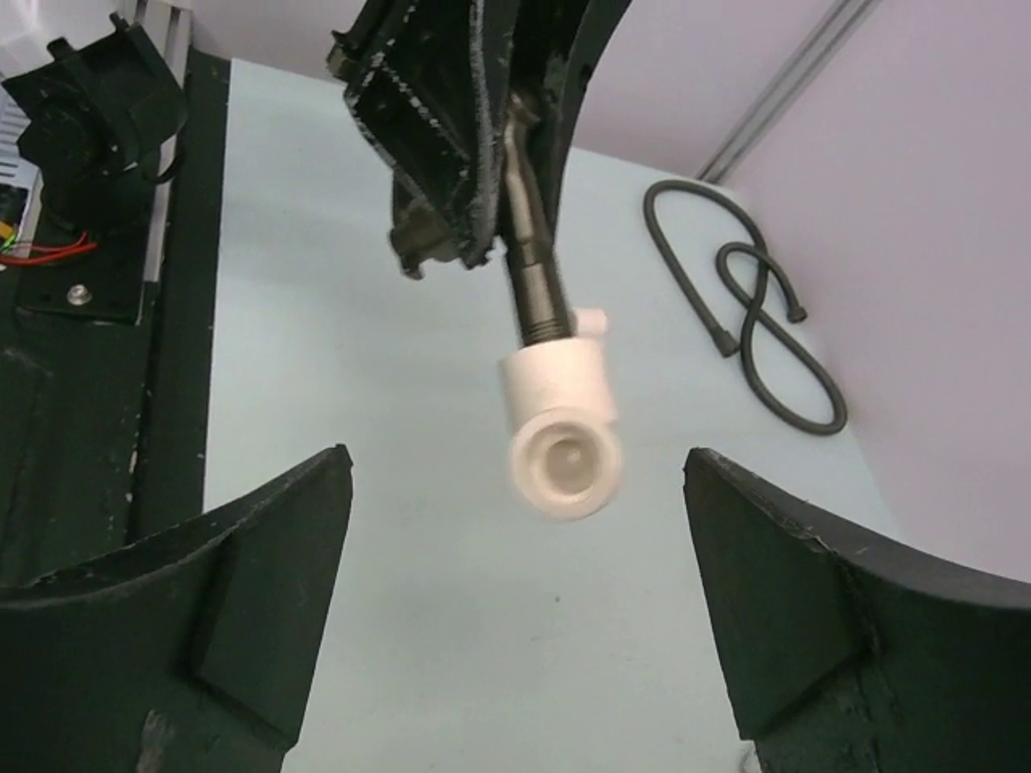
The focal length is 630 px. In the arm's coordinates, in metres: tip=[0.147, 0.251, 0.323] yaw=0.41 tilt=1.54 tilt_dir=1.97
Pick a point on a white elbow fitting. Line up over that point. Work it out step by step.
White elbow fitting: at (564, 454)
Where the gripper would land: (307, 702)
Offset right in the picture: about 0.030 m
Offset up in the picture: about 0.027 m
Picture right, in the arm's axes = (cos(yaw), sin(yaw)) = (cos(0.41), sin(0.41)) = (0.917, 0.399)
Picture up, in the arm's axes = (-sin(yaw), cos(yaw)) = (-0.399, 0.917)
Move = offset right * picture right + offset up * picture up = 0.030 * (0.917, 0.399) + 0.027 * (-0.399, 0.917) = (0.017, 0.037) m
Goal = tip + move = (0.147, 0.251) + (0.017, 0.037) = (0.164, 0.288) m
Length of the move = sqrt(0.017^2 + 0.037^2) = 0.041 m
Lined up already (within 0.02 m)? 0.041 >= 0.02, so no
